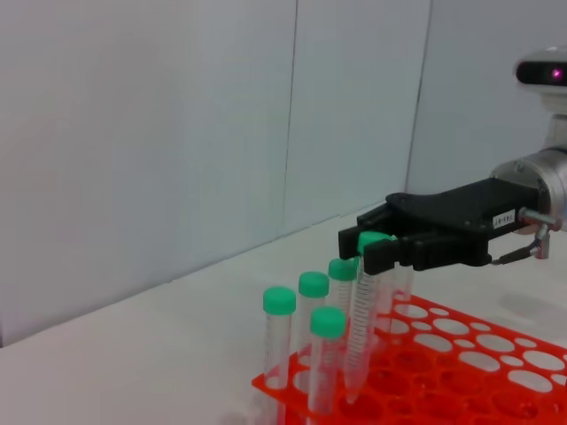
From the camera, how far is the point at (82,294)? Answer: About 0.521 m
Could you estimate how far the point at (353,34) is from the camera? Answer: About 0.747 m
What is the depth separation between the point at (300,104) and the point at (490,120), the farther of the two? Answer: About 0.204 m
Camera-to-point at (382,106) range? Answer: About 0.868 m
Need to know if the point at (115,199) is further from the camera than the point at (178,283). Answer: No
